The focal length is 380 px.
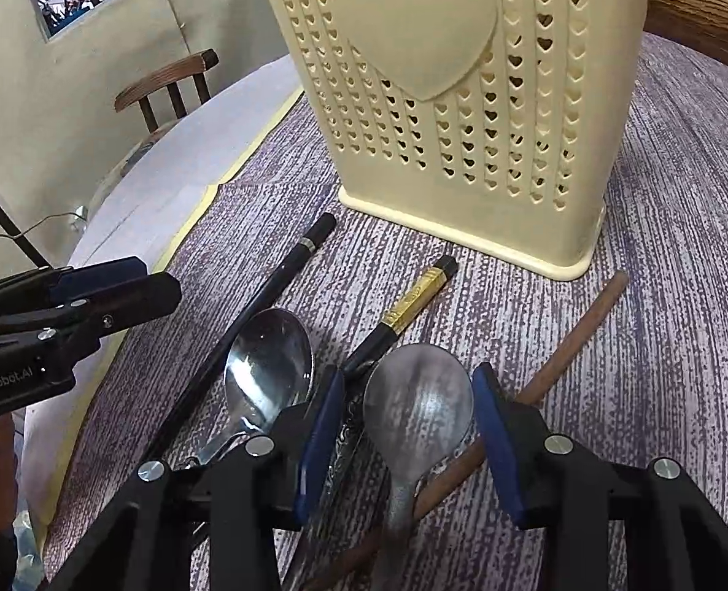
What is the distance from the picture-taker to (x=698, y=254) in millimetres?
127

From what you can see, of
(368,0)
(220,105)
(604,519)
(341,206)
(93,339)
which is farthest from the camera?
(220,105)

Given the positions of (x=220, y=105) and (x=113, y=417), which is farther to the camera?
(x=220, y=105)

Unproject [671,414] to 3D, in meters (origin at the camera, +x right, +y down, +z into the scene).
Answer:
(0.107, 0.045, 0.096)

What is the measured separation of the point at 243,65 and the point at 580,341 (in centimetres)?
99.5

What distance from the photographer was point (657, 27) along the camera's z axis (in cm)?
35.8

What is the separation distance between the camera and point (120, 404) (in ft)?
0.52

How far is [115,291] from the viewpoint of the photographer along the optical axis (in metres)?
0.13

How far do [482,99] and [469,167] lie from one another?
31 millimetres

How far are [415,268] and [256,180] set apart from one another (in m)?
0.14

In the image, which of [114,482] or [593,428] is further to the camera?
[114,482]

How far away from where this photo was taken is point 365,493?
0.372ft

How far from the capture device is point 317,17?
108 mm

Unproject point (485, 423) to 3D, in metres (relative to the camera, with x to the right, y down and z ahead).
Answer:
(0.032, 0.035, 0.095)

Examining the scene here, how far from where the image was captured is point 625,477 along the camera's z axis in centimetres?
5.9

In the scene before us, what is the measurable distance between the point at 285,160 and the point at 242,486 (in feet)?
0.73

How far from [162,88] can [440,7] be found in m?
0.87

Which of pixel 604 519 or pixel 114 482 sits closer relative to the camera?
pixel 604 519

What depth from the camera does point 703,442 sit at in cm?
8.5

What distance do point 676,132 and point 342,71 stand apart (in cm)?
23.3

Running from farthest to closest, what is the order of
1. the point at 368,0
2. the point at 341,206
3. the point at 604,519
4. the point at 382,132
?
the point at 341,206 → the point at 382,132 → the point at 368,0 → the point at 604,519

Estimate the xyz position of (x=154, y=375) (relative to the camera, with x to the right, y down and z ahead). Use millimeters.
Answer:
(-104, 40, 163)

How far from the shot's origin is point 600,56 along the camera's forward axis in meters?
0.07
